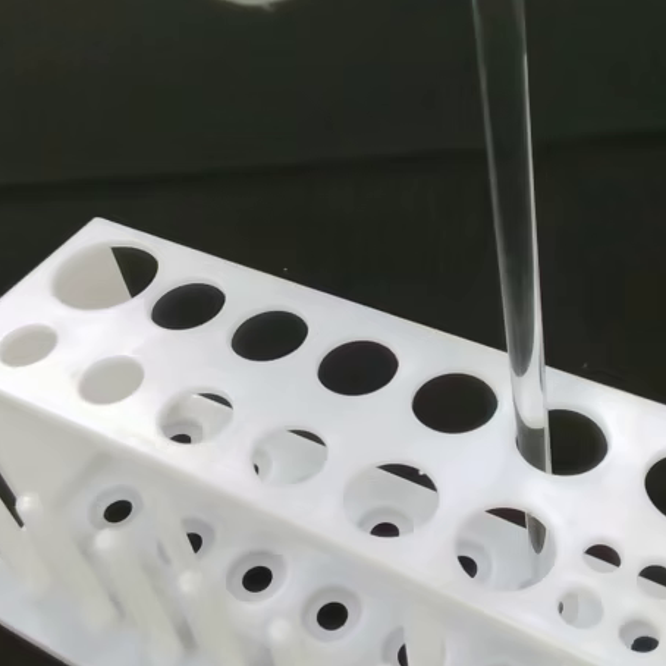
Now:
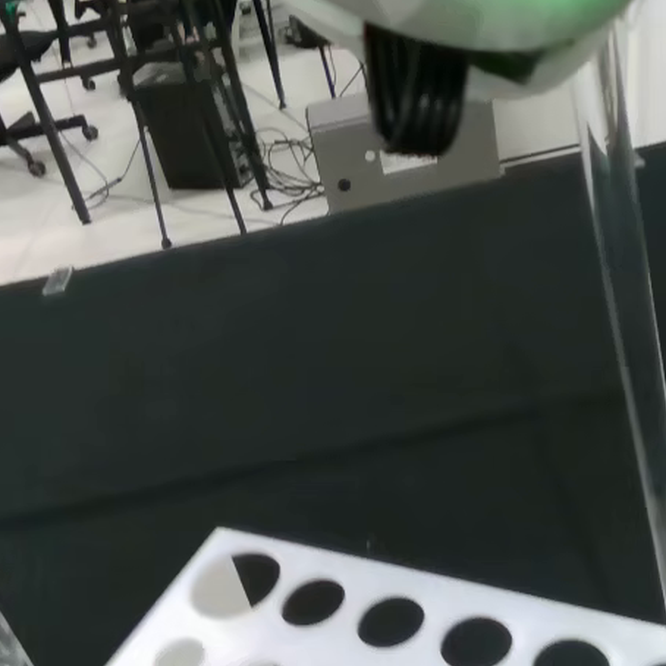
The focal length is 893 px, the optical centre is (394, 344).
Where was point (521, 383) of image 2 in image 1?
[476, 123]
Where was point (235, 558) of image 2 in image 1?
[115, 249]
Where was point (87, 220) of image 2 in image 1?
out of view
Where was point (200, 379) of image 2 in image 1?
[123, 74]
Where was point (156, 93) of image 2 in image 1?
out of view
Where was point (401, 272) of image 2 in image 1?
out of view
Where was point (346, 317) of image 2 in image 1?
[297, 27]
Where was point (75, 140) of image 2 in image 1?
out of view
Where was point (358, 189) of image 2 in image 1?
out of view
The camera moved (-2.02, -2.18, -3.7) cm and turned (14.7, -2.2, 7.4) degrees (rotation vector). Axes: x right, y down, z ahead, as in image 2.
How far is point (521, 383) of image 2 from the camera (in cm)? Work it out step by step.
Same point in image 1: (476, 123)
Lens distortion: small
Without the rotation = (476, 123) rotated by (-14.7, 2.2, -7.4) degrees = (494, 345)
Shift in y = 345 − 383 = -38 px
Pixels from centre = 345 − 344 = 1 px
Depth = (focal length × move down − pixels from centre × move ahead) / shift = (893 × (-2.18) − 1 × (-3.7)) / (-38) = (-1946.74 − (-3.7)) / (-38) = -1943.04 / (-38) = 51.1 cm
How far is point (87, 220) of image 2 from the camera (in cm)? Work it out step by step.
Same point in image 1: out of view, so can't triangulate
Estimated depth ≈ 306.2 cm
